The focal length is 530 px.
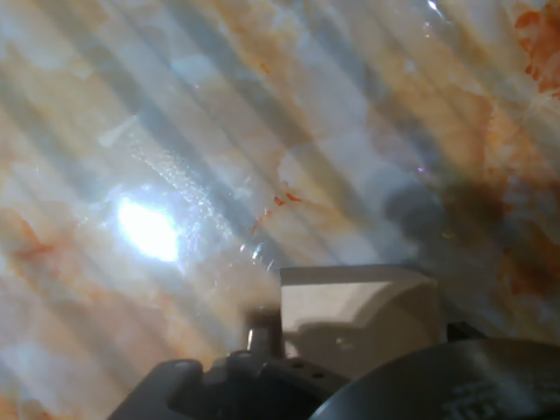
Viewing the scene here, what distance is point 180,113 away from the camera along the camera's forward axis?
253 mm

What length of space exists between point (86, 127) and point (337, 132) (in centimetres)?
12.0

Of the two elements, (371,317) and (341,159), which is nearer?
(371,317)

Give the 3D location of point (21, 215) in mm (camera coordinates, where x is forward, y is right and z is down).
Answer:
(250, -123, 3)

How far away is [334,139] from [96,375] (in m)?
0.16

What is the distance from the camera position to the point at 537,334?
256 mm

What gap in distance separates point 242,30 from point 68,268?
0.463 ft

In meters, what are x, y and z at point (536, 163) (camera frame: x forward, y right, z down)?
(0.258, 0.123, -0.022)

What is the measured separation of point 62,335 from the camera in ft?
0.82

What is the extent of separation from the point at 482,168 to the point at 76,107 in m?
0.20

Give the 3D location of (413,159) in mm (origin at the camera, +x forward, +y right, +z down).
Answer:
(256, 64, -24)

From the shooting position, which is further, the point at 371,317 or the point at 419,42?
the point at 419,42

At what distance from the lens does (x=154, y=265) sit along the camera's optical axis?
251 millimetres

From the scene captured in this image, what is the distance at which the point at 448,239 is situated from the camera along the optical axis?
256 mm

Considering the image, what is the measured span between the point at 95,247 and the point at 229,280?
6.6 centimetres

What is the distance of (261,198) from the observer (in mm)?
253

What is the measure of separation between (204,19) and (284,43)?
0.131ft

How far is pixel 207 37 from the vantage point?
0.25m

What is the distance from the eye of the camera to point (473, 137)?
10.12 inches

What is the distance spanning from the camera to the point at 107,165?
9.90 inches

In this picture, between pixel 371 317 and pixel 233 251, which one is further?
pixel 233 251
